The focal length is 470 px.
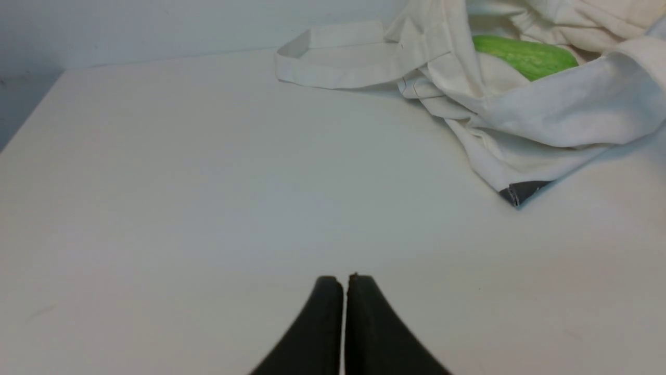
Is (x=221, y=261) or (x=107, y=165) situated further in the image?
(x=107, y=165)

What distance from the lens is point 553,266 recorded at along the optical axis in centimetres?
28.7

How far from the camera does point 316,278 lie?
0.286 m

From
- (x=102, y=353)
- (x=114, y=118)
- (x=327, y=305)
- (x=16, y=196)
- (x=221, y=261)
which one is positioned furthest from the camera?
(x=114, y=118)

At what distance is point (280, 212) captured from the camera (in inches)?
13.10

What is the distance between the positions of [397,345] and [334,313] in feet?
0.054

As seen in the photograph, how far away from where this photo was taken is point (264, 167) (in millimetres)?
372

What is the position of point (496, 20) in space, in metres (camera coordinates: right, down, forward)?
(0.152, -0.163, 0.445)

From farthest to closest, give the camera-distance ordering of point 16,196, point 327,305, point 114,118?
1. point 114,118
2. point 16,196
3. point 327,305

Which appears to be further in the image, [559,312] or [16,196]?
[16,196]

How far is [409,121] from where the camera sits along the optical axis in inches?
16.24

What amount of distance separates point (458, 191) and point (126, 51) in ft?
1.290

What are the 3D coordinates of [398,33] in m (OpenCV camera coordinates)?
(0.066, -0.166, 0.487)

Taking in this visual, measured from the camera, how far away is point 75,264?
304 millimetres

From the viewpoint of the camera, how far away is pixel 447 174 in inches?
14.00

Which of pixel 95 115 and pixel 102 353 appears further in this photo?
pixel 95 115

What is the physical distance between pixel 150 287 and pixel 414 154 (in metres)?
0.216

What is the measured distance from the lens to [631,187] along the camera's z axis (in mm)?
337

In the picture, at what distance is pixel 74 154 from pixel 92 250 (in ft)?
0.408

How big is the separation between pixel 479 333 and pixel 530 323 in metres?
0.029

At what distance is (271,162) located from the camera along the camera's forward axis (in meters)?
0.378

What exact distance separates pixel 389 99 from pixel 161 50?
26.5 cm

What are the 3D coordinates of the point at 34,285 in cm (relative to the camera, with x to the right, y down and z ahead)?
(-18.6, 5.7, 29.2)
